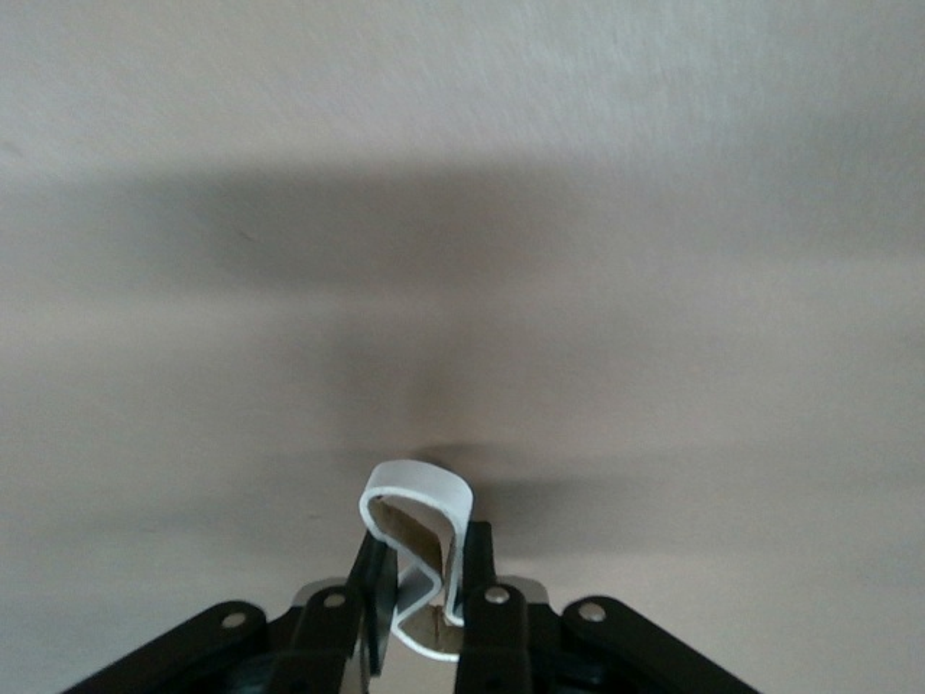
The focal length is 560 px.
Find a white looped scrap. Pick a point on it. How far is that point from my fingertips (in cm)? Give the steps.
Where the fingertips would meet: at (429, 553), depth ≈ 16.4 cm
White looped scrap: at (428, 628), depth ≈ 16.0 cm
Ahead = object depth - fingertip depth = 16.0 - 16.4 = -0.4 cm
Right of the fingertips ≈ 0.0 cm
Down from the fingertips ≈ 2.0 cm
Straight-line distance = sqrt(ahead^2 + right^2 + down^2) = sqrt((-0.4)^2 + 0.0^2 + 2.0^2) = 2.0 cm
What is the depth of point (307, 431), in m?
0.159
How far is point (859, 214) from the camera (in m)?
0.132
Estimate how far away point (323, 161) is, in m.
0.132
